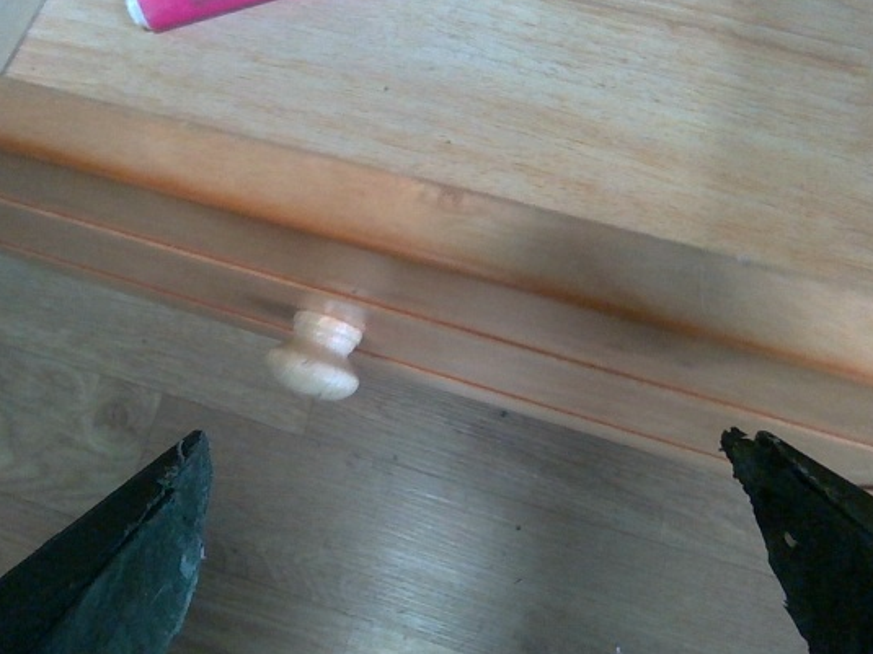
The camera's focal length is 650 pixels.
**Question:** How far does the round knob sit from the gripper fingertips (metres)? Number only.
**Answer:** 0.072

